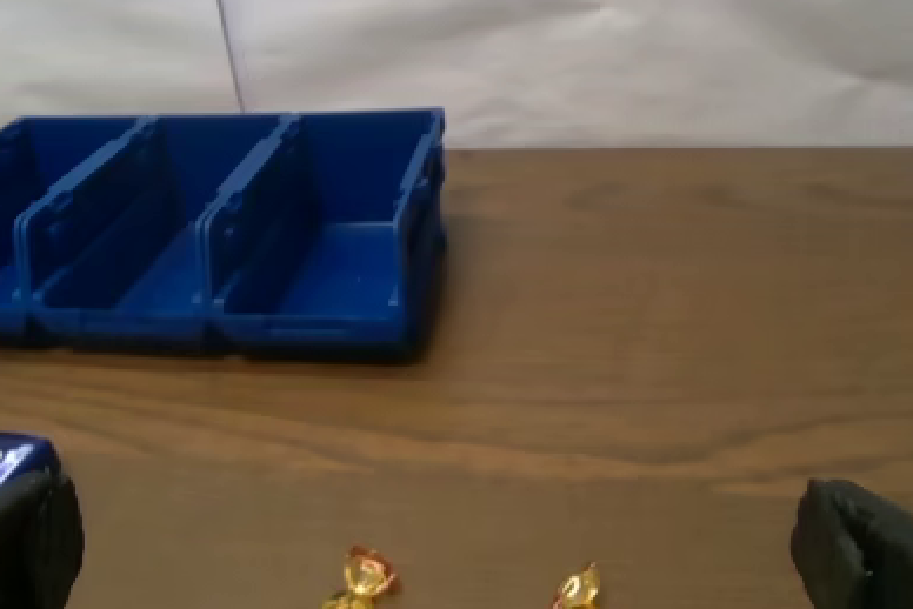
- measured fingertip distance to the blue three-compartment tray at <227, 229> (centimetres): 30
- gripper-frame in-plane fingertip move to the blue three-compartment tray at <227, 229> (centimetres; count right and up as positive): -11, -10
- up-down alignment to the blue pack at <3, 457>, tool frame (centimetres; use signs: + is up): -15
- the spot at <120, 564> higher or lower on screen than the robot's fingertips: lower
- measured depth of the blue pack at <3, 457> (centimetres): 32
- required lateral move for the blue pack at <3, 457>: left
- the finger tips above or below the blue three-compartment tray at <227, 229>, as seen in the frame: below
